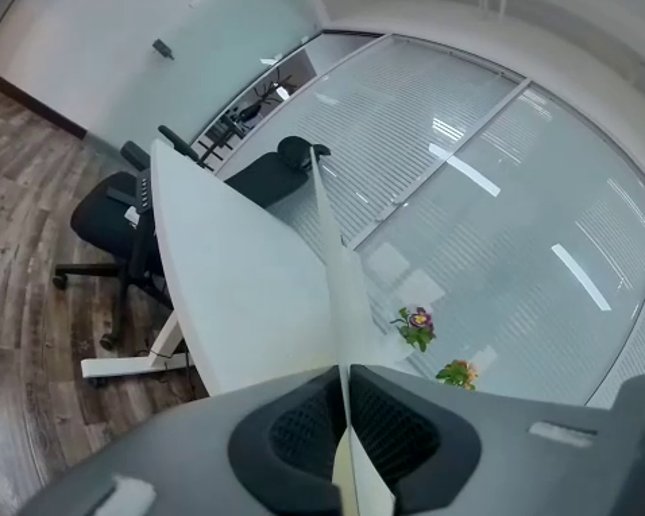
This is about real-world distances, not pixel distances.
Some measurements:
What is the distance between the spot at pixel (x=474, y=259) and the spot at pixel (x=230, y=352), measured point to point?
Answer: 72.7 centimeters
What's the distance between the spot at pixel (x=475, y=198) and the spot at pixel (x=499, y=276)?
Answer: 30.3 centimeters
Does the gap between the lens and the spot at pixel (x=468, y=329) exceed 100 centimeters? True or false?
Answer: false
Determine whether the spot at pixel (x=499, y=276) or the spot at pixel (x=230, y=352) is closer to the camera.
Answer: the spot at pixel (x=230, y=352)
